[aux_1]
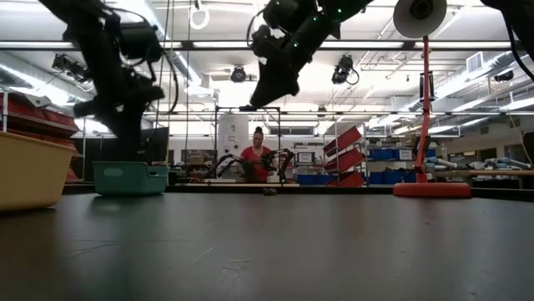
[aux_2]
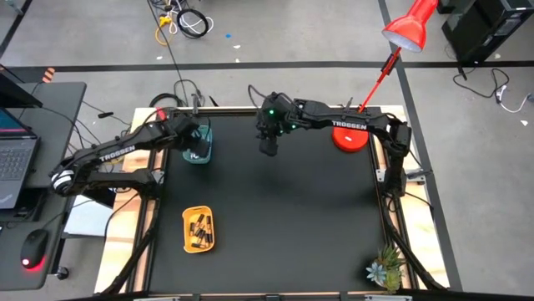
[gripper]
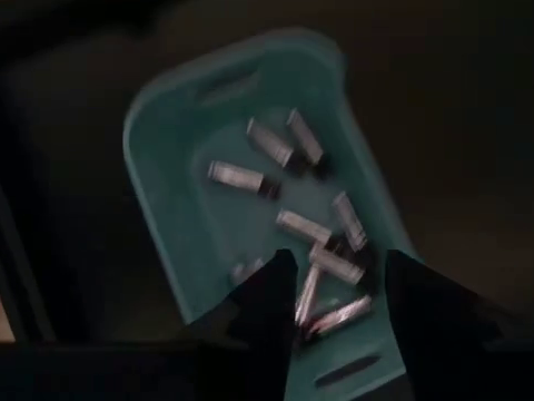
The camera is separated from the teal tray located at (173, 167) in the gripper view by 20 centimeters.
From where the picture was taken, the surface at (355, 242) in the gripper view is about 19 centimeters away.
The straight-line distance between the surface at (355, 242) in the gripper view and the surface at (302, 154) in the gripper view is 6 centimeters.
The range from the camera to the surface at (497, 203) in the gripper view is 21 centimeters.
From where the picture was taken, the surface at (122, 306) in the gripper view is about 21 centimeters away.
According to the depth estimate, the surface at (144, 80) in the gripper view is 23 centimeters from the camera.
